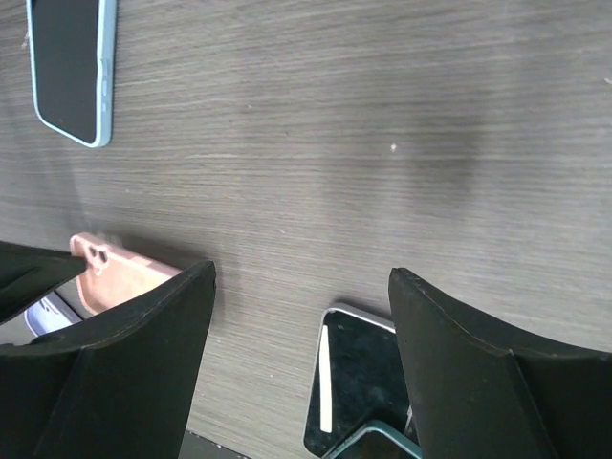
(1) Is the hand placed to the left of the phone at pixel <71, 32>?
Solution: no
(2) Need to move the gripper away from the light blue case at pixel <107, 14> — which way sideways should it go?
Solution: right
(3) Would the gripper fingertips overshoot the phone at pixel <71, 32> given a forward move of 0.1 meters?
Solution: no
